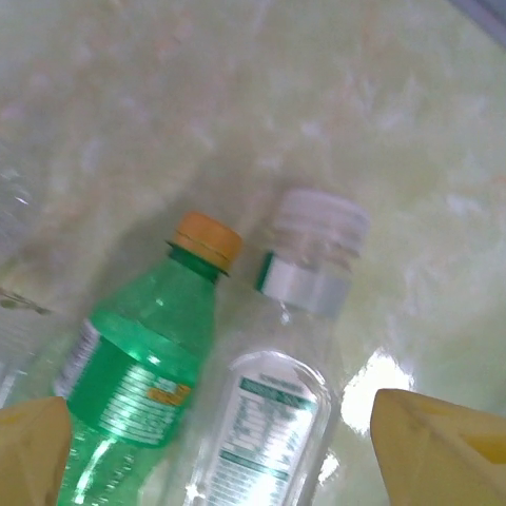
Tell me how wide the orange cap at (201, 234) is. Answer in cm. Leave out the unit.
1.7
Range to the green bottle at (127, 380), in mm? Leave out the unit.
156
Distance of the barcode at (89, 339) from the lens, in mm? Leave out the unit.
163
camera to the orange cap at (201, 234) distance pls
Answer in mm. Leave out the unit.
178
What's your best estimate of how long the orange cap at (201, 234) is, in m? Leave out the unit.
0.030
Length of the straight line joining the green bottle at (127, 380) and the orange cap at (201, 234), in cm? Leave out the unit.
6.7
